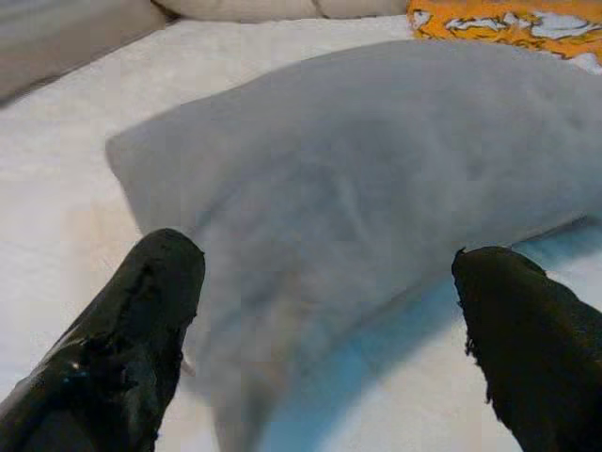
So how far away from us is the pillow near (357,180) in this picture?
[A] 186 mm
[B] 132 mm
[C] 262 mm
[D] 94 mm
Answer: A
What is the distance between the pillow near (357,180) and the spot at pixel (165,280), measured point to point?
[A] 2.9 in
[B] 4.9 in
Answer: B
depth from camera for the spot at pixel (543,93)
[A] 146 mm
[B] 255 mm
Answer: B
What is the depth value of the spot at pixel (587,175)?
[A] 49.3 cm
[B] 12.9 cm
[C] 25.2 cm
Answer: C
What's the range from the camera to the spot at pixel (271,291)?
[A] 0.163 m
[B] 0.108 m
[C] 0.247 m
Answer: A
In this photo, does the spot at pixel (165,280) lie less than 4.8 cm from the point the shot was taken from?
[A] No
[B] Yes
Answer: A
